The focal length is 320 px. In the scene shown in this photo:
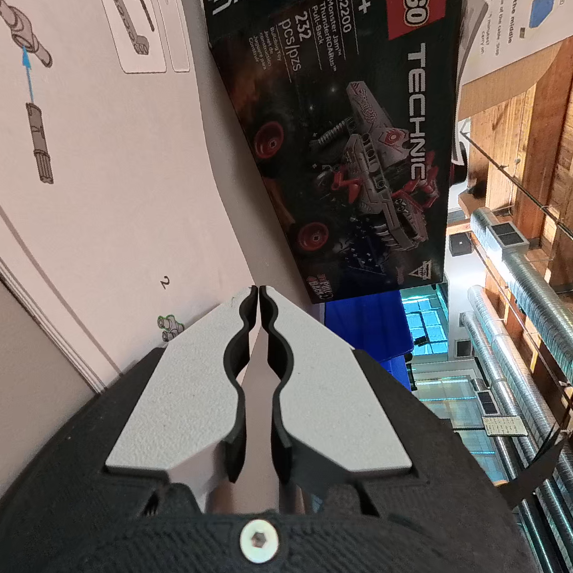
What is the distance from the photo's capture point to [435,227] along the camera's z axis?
0.31 metres

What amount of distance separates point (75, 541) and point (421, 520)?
2.30 inches

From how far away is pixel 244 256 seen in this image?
0.20 meters

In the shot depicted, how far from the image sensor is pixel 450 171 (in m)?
0.27

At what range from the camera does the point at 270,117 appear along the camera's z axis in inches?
9.48

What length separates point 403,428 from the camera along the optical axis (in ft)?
0.23

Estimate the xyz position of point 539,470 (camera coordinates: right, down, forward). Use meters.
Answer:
(0.747, 0.563, 0.986)

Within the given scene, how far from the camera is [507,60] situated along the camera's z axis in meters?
0.37

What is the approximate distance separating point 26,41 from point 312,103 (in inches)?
7.44

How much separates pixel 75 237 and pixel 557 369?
19.399 ft

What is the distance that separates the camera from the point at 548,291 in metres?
4.29

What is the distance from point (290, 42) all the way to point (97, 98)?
15.8cm

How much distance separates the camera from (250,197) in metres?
0.24

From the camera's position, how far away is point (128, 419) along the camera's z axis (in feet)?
0.22

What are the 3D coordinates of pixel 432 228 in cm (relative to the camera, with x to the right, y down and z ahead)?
(12.6, -4.8, 30.7)

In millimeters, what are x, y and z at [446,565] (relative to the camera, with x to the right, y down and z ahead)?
(23, 41, 45)

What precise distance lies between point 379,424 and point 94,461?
0.06 m

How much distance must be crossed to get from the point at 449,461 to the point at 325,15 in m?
0.23
